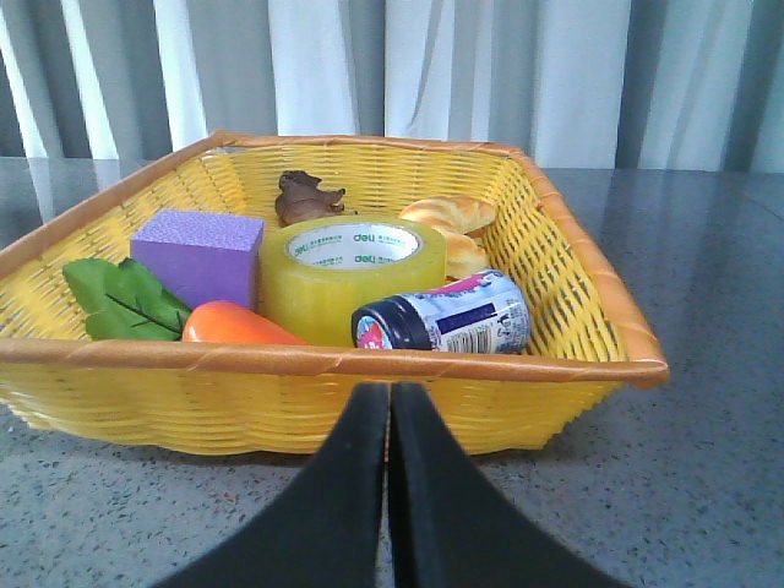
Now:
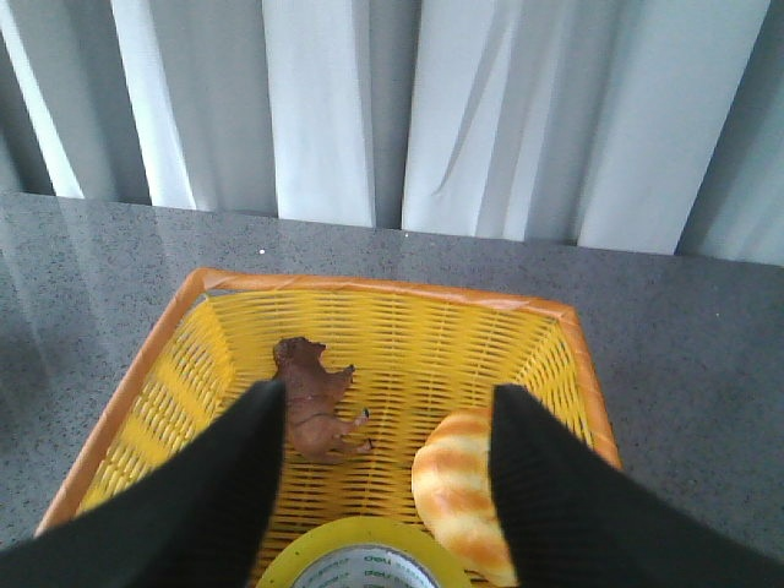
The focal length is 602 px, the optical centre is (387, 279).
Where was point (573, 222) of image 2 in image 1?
[529, 147]
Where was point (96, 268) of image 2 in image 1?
hidden
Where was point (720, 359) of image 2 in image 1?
[653, 206]
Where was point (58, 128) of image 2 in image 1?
[100, 93]
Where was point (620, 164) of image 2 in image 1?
[555, 84]
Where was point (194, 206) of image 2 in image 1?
hidden
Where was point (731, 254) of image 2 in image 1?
[661, 161]
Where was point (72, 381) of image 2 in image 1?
hidden
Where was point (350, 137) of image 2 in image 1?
[337, 80]
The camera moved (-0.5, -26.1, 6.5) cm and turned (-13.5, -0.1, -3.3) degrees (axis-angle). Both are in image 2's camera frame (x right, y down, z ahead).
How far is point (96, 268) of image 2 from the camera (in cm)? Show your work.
Match in image 1: hidden, so can't triangulate
Depth by eye ≈ 56.0 cm
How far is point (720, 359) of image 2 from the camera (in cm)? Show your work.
Match in image 1: (653, 206)
Lens distortion: small
Corrected for the turn = (653, 206) rotated by (13.5, 0.1, 3.3) degrees = (677, 72)
Disparity in y = 72 − 359 = -287 px
Pixels from centre = 72 − 279 = -207 px
Depth = (focal length × move down − pixels from centre × move ahead) ÷ disparity = (602 × (-26.1) − (-207) × 6.5) ÷ (-287) = (-15712.2 − (-1345.5)) ÷ (-287) = -14366.7 ÷ (-287) = 50.1 cm
